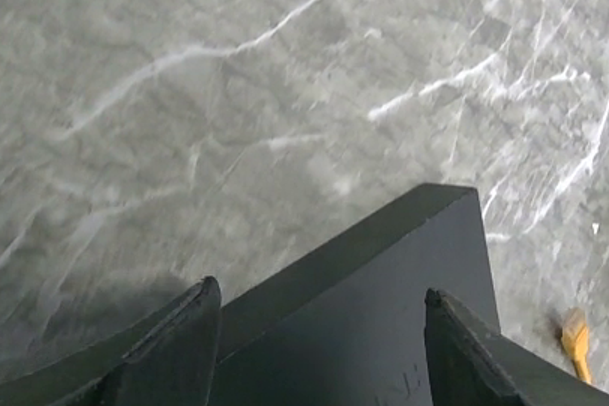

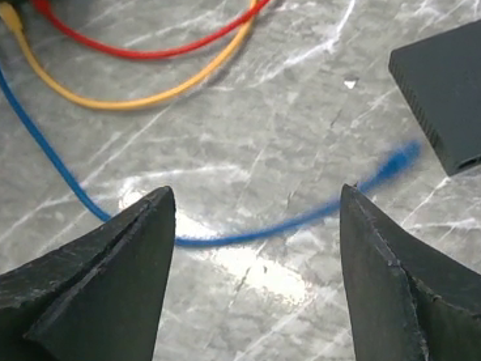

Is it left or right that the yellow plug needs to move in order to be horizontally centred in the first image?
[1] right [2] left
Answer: 2
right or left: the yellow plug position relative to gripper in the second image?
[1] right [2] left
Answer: 2
